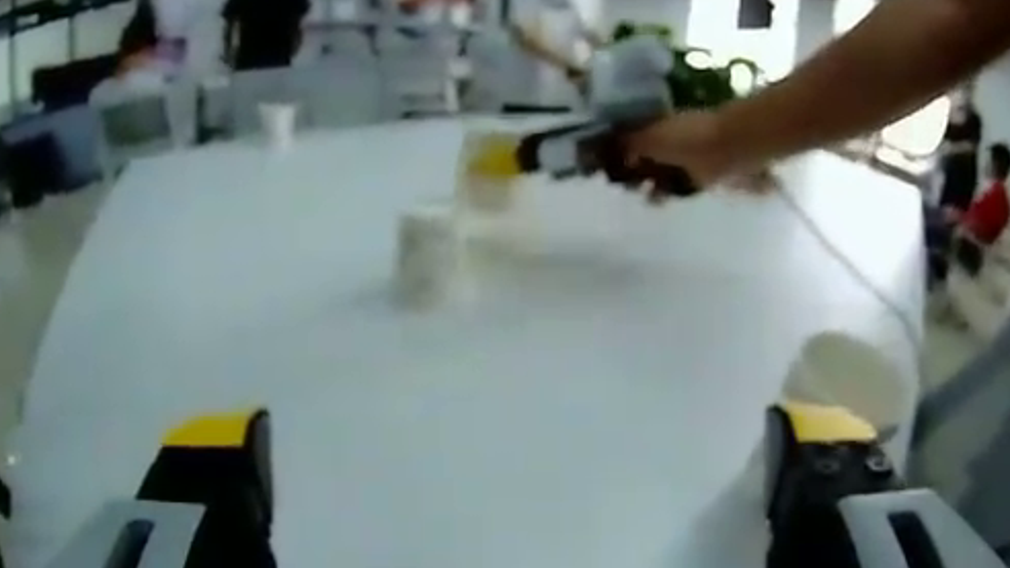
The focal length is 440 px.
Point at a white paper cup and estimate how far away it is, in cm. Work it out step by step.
Position in the image: (432, 277)
Endpoints: (432, 206), (432, 306)
Span in pixels = 306 - 206 = 100 px
Physical span ≈ 8.6 cm
Depth = focal length × physical span / span in pixels = 440 × 8.6 / 100 = 37.8 cm
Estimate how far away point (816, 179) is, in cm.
105.2
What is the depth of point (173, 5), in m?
1.96
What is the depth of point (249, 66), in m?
1.97
